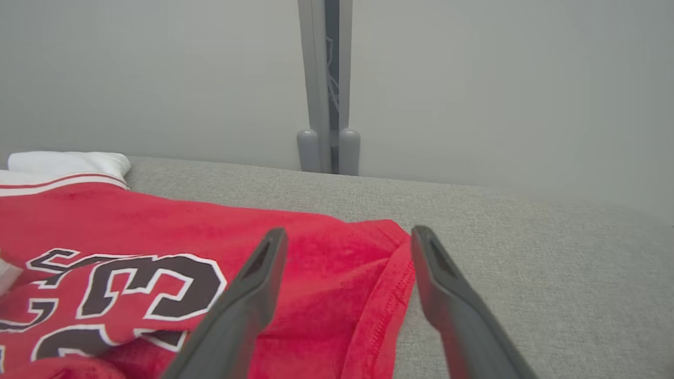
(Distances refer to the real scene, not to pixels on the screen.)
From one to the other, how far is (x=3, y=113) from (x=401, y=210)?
2.480 ft

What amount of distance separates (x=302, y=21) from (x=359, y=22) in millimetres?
80

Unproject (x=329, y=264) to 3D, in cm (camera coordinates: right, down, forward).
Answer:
(-0.6, 5.9, 24.3)

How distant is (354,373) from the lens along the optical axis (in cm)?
18.6

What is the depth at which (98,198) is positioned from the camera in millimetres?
271

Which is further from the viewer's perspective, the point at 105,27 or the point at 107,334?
the point at 105,27

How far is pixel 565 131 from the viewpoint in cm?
50.8

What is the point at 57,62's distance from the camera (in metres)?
0.490

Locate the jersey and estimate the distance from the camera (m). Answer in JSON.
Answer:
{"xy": [164, 222], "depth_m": 0.257}

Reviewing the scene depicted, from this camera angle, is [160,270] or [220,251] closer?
[160,270]

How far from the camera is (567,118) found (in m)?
0.493

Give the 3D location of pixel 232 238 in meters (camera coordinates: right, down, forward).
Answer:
(-0.082, 0.039, 0.249)

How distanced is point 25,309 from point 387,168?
0.515 meters

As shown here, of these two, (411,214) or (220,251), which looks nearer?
(220,251)

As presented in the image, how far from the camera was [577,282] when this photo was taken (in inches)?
9.91

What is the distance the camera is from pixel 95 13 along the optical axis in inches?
17.13

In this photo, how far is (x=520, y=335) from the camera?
0.701ft

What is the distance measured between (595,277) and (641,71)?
0.377 meters
